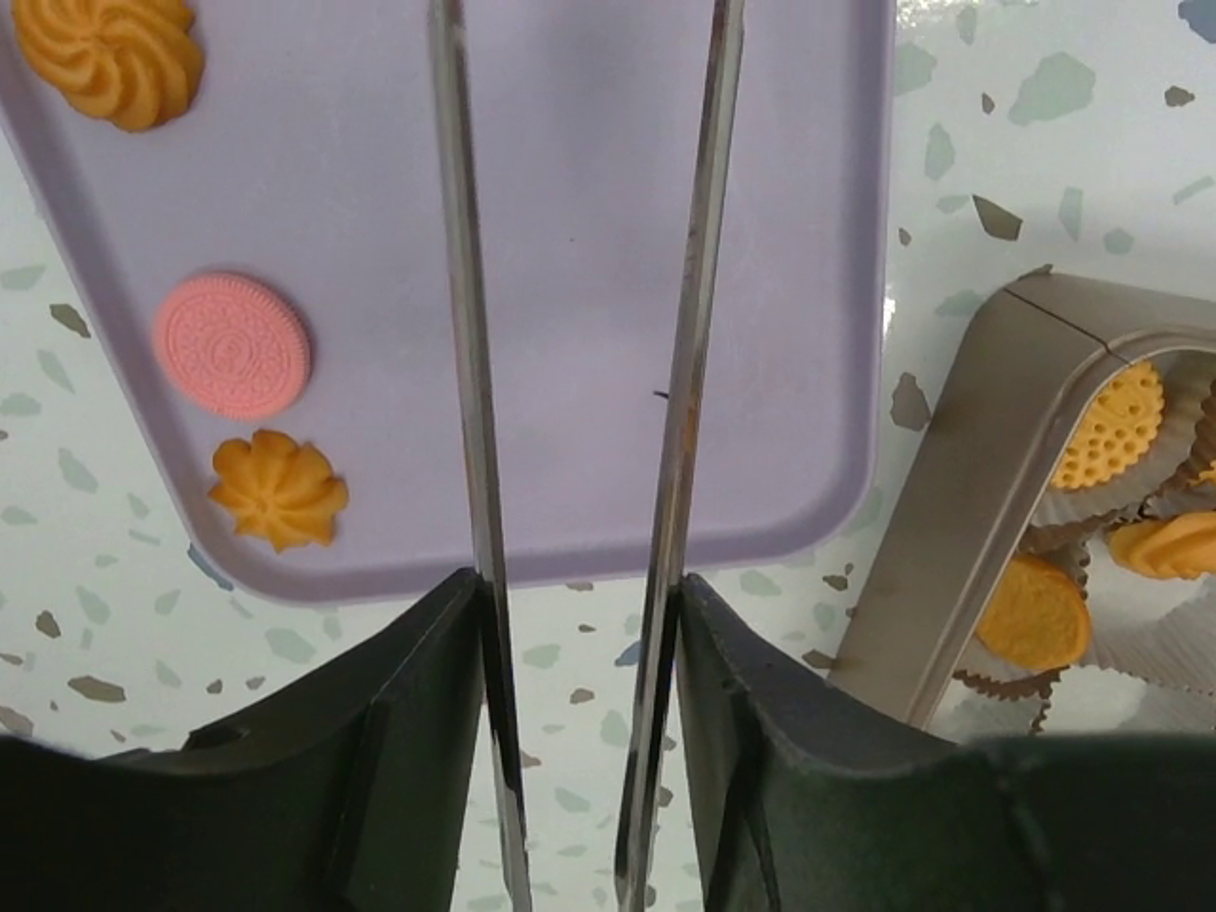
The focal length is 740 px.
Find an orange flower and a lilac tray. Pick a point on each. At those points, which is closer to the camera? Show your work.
Orange flower: pixel (280, 489), depth ≈ 23.2 cm
Lilac tray: pixel (293, 181), depth ≈ 20.0 cm
Compare the depths: 20.0 < 23.2
Closer: lilac tray
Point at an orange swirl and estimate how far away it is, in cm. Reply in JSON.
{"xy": [124, 61], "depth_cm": 17.6}
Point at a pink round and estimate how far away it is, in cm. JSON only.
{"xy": [234, 352], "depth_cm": 21.5}
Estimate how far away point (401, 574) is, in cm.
26.0
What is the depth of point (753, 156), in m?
0.198
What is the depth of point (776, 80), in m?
0.189
